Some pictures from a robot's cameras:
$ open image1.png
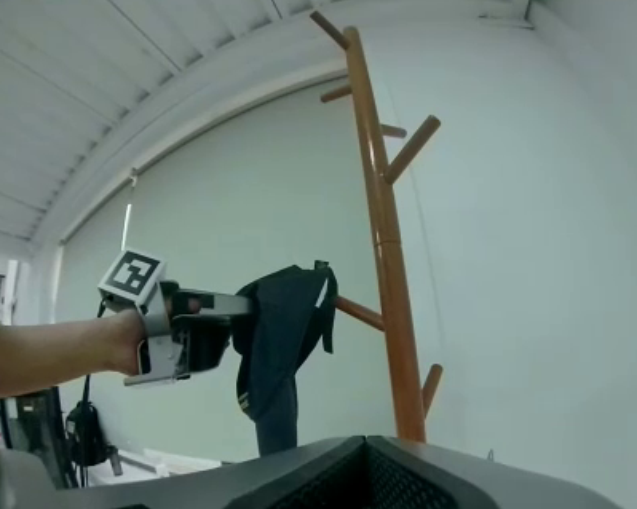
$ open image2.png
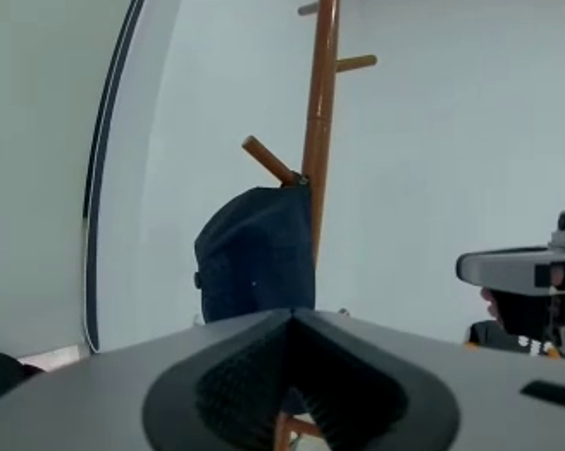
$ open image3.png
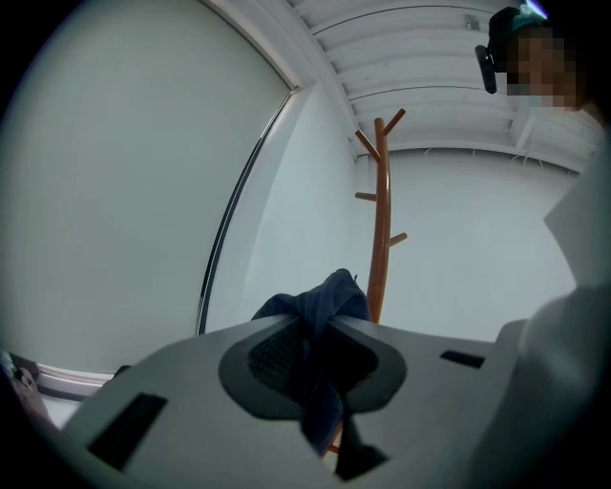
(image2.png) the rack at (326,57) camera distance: 28.7 cm
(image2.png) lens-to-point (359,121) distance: 124.0 cm
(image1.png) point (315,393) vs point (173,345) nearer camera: point (173,345)
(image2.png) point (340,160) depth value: 125.9 cm
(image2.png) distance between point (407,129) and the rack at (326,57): 103.2 cm
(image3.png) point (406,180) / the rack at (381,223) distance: 134.1 cm
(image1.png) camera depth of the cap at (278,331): 29.0 cm
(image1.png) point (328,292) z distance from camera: 31.9 cm
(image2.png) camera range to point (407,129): 112.4 cm
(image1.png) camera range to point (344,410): 81.5 cm
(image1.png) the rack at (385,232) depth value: 26.7 cm
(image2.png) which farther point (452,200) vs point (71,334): point (452,200)
